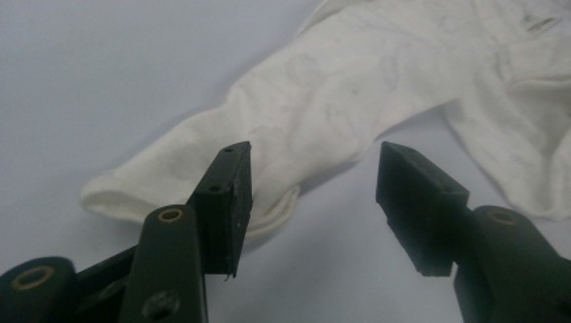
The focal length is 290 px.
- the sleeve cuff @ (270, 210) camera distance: 0.115 m
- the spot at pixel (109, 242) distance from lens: 0.096 m
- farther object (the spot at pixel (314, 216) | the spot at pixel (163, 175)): The spot at pixel (314, 216)
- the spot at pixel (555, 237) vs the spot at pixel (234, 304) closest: The spot at pixel (234, 304)
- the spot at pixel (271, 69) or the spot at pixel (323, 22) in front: The spot at pixel (271, 69)
